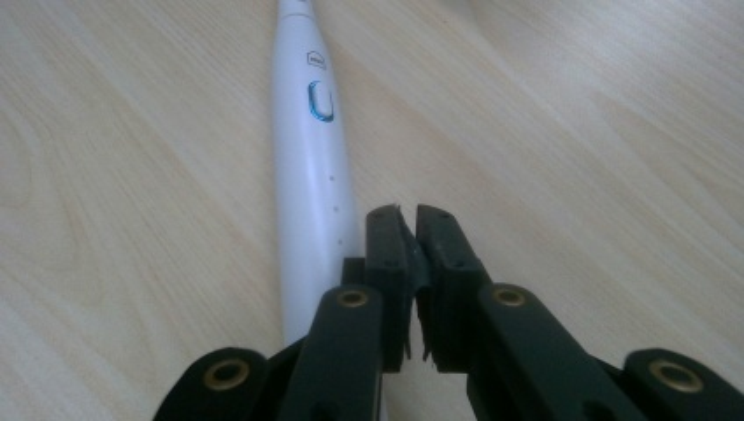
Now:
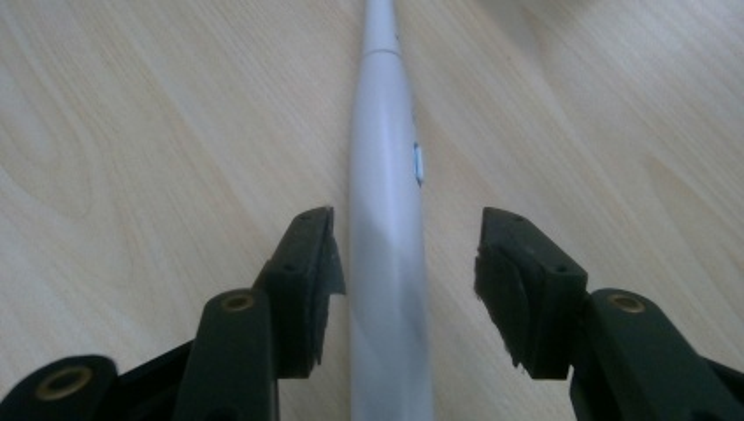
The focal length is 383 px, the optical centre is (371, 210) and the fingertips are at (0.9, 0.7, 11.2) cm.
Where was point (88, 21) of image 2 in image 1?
[29, 27]
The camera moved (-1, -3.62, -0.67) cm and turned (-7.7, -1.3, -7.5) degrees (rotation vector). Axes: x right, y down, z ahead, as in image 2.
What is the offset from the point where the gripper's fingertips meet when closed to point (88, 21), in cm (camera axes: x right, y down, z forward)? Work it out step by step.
In image 1: (29, 27)
Lens distortion: small
Corrected for the turn = (29, 27) rotated by (7.7, 1.3, 7.5) degrees = (48, -83)
Shift in y = -83 - 21 = -104 px
Pixels from centre = -83 - 210 = -293 px
Depth = (focal length × move down - pixels from centre × move ahead) / shift = (383 × (-3.62) - (-293) × (-0.67)) / (-104) = (-1386.46 - 196.31) / (-104) = -1582.77 / (-104) = 15.2 cm
Right of the camera = (x - centre x) × depth / focal length = (88 - 371) × 15.2 / 383 = -11.2 cm
Down from the camera = (y - centre y) × depth / focal length = (21 - 210) × 15.2 / 383 = -7.5 cm
From the fingertips = (right, down, depth) - fingertips = (-11.2, -7.5, 15.2) - (0.9, 0.7, 11.2) = (-12.1, -8.2, 4.0) cm
Between the fingers? no
